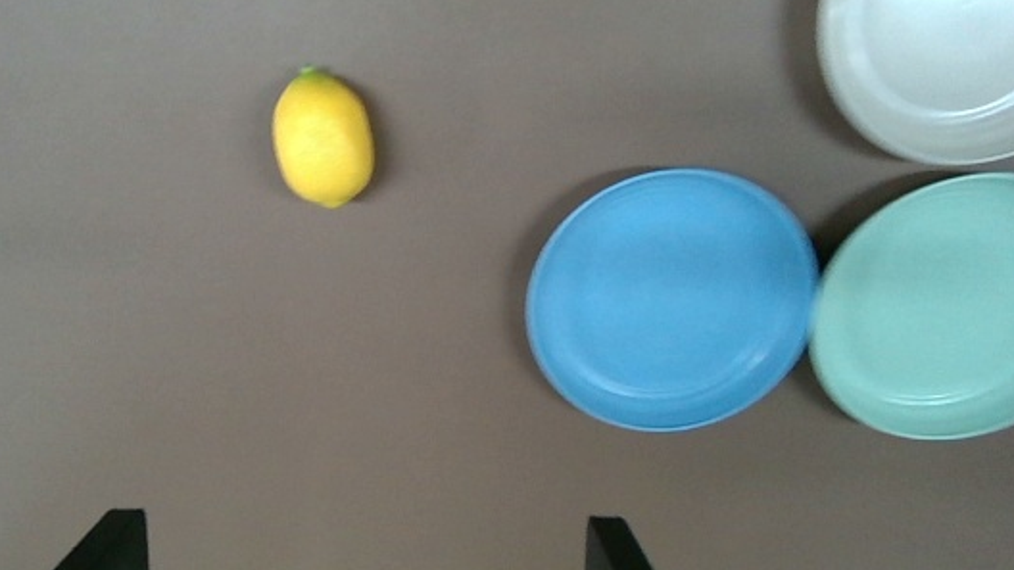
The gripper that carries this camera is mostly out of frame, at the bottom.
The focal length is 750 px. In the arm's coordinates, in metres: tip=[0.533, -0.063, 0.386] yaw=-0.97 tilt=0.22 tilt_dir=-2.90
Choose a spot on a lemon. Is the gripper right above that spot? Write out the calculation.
Lemon: at (321, 127)
Where the gripper would land: (442, 200)
Gap right in the picture ≈ -0.072 m
Gap up in the picture ≈ 0.059 m
Picture right, in the arm's axes = (cos(yaw), sin(yaw)) = (cos(-0.97), sin(-0.97)) = (0.565, -0.825)
Picture up, in the arm's axes = (-sin(yaw), cos(yaw)) = (0.825, 0.565)
Move = gap right * picture right + gap up * picture up = -0.072 * (0.565, -0.825) + 0.059 * (0.825, 0.565) = (0.008, 0.093) m
Target = tip + move = (0.533, -0.063) + (0.008, 0.093) = (0.541, 0.030) m
Distance to move = sqrt(0.008^2 + 0.093^2) = 0.093 m
Lined up (within 0.02 m)? 0.093 >= 0.02, so no
